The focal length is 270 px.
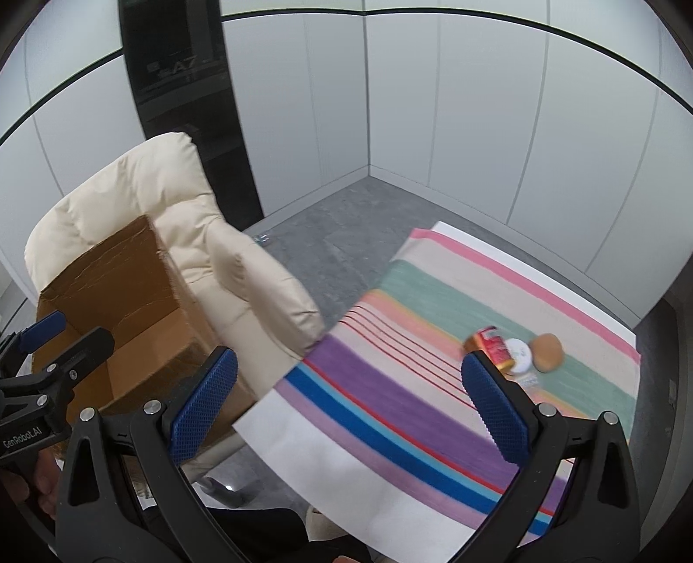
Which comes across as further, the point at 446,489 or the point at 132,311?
the point at 132,311

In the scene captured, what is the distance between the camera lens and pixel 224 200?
3.430 ft

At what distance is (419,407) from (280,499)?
1.974 ft

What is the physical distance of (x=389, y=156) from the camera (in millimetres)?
1418

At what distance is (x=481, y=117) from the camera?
0.889m

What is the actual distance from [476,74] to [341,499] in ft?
4.379

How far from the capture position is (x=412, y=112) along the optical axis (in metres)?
1.124

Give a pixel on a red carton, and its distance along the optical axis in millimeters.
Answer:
[492, 343], 304 millimeters

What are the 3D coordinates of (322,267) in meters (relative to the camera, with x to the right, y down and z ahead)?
(-0.099, -0.060, 1.129)

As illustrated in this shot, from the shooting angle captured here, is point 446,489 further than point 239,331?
No

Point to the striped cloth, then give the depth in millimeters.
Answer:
(390, 403), 318 millimeters

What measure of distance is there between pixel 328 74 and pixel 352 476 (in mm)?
1424

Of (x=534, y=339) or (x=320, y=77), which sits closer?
(x=534, y=339)

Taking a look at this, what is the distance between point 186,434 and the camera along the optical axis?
62 millimetres

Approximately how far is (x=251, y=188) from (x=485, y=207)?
1.116 metres

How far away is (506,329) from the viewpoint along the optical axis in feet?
1.220

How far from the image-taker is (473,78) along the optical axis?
2.587 ft

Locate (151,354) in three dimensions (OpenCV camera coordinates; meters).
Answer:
(-0.373, 0.144, 0.404)

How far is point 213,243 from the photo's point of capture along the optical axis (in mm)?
473
